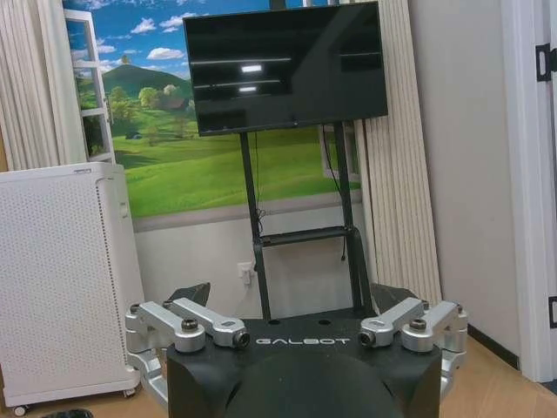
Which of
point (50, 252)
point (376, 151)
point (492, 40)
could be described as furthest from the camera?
point (376, 151)

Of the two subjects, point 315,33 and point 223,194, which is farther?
point 223,194

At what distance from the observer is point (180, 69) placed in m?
1.89

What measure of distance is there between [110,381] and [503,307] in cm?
173.7

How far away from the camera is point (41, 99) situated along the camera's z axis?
1724 millimetres

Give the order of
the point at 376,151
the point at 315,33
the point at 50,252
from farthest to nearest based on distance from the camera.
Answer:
1. the point at 376,151
2. the point at 315,33
3. the point at 50,252

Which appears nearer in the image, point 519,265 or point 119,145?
point 519,265

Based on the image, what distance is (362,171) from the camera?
1851 millimetres

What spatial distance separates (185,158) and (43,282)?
0.92m

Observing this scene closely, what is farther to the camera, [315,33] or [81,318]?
[315,33]

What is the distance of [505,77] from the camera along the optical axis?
4.069 feet

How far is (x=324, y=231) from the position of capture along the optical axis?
1.84 m

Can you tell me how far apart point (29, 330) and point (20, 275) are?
0.24 meters

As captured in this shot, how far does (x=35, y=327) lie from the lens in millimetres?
1454

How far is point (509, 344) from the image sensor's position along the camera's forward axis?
1.44 m

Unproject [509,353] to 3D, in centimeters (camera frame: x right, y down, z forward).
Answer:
(100.3, 60.2, 143.7)

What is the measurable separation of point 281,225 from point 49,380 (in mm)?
1326

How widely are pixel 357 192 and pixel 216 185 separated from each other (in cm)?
81.8

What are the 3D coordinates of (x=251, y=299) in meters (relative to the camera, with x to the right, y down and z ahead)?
(-0.131, 0.519, 2.025)

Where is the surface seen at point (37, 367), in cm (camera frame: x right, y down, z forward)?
(-102.7, 67.9, 147.1)

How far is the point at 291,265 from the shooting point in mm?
2019

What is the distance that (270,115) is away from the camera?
5.524 ft

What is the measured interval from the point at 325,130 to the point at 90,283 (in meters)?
1.41
